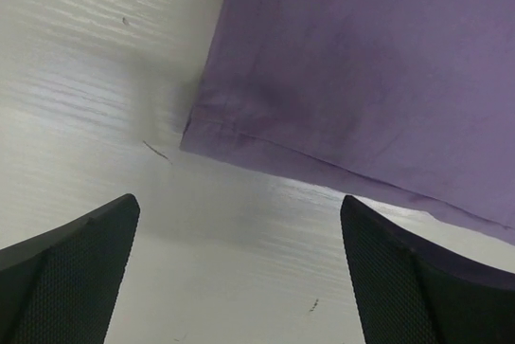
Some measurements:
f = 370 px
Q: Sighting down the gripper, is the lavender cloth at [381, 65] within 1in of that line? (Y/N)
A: N.
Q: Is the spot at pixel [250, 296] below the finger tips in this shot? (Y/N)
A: Y.
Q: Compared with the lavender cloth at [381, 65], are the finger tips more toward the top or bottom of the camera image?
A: Bottom.
